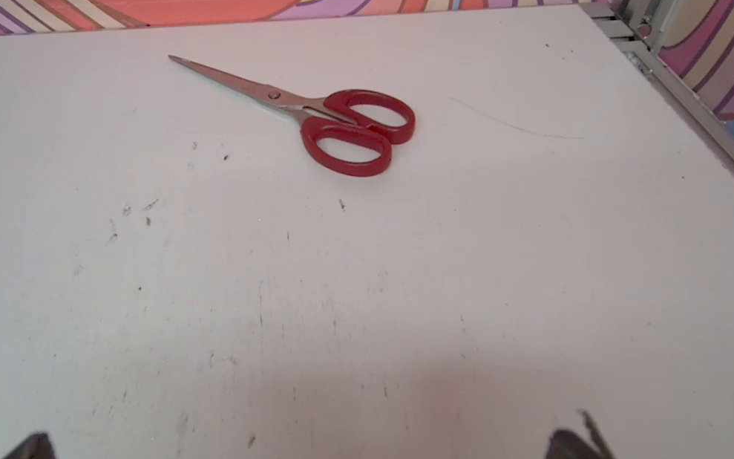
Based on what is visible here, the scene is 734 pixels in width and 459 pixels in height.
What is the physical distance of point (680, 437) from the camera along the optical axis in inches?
7.79

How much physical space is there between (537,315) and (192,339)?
0.473ft

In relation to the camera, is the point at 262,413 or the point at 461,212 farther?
the point at 461,212

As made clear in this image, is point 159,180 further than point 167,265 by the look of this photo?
Yes

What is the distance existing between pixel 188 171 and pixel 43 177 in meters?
0.08

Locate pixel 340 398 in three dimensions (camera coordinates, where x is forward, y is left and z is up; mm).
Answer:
(194, 12, -58)

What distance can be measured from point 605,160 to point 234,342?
0.22 m

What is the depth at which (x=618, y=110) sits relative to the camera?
1.040ft

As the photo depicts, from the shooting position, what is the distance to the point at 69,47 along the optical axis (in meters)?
0.33

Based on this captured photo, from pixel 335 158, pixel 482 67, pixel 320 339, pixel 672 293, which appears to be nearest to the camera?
pixel 320 339

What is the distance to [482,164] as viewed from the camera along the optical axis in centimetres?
28.0

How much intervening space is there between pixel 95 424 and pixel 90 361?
0.083 feet

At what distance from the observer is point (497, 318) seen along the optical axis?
221 mm

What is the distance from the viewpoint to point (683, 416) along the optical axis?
0.665 ft

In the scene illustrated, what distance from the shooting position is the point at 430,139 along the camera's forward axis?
291mm

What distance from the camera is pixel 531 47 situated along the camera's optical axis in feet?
1.19

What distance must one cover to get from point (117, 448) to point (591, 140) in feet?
0.90

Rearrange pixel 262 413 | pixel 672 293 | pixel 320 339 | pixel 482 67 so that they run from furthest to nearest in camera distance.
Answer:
pixel 482 67, pixel 672 293, pixel 320 339, pixel 262 413

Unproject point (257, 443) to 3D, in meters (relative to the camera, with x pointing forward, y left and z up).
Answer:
(0.179, 0.039, -0.069)

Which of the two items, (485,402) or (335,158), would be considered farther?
(335,158)

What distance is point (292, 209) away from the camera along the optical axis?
0.25 m

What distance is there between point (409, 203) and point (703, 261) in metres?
0.13

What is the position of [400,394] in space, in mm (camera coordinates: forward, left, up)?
(197, -11, -56)
